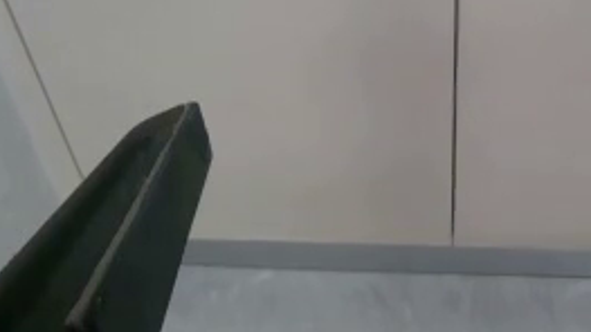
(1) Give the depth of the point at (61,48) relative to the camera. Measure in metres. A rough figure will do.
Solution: 0.73
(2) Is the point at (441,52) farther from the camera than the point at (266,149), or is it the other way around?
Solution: point at (266,149)
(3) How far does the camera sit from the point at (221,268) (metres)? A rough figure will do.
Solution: 1.03
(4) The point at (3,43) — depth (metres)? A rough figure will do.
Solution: 0.74
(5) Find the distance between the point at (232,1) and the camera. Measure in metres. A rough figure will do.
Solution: 0.65
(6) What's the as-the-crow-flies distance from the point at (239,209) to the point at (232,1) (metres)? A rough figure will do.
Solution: 0.27
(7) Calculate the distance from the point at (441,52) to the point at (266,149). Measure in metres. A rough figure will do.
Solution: 0.22
